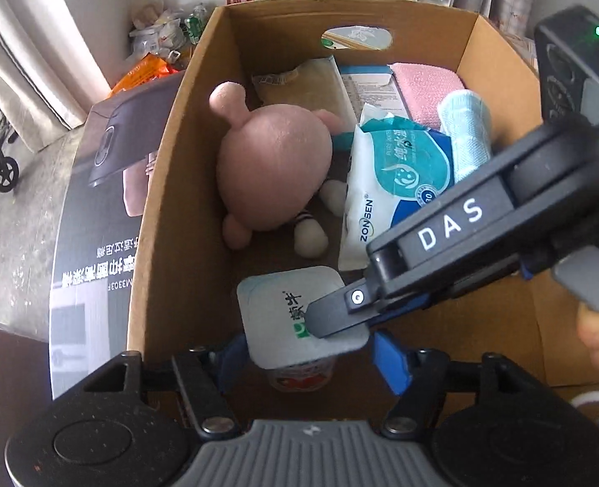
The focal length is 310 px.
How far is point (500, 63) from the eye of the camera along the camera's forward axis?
0.214m

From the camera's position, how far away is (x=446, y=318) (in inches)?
8.11

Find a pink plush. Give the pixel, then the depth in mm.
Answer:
[272,166], 191 mm

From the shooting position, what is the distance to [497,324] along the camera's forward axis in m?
0.199

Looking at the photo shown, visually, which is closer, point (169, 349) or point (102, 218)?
point (169, 349)

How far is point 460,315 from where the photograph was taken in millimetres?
206

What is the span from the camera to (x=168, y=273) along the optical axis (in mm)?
137

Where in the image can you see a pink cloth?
[426,87]

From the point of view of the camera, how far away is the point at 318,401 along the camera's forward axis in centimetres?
18.9

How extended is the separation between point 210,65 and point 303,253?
6.40 inches

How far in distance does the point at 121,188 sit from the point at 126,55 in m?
1.283

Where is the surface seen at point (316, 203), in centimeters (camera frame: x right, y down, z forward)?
(1.3, -3.1, 23.9)

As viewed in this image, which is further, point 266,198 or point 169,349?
point 266,198

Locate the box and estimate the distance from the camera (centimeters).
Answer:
[162,211], 13.7 centimeters

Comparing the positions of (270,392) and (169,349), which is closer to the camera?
(169,349)

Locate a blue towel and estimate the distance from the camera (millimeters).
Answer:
[468, 137], 198 millimeters

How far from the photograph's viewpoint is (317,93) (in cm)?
27.7

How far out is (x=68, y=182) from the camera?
0.361 m

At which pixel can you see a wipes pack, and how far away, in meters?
[395, 178], 0.202 meters

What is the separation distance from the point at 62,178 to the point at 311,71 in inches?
43.87

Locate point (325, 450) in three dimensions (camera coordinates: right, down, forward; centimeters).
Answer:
(0.5, 4.0, 5.0)

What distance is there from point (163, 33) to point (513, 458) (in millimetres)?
1641
